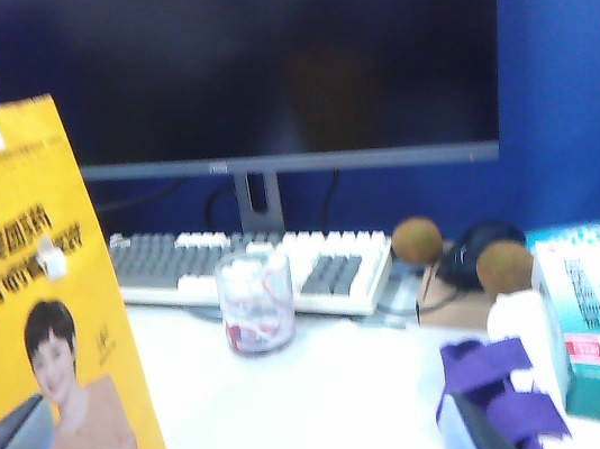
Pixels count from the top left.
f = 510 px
the bag seen at (26, 294) fingertip range:
166 millimeters
side shift to align with the purple cloth seen at (496, 390):
right: 146 millimeters
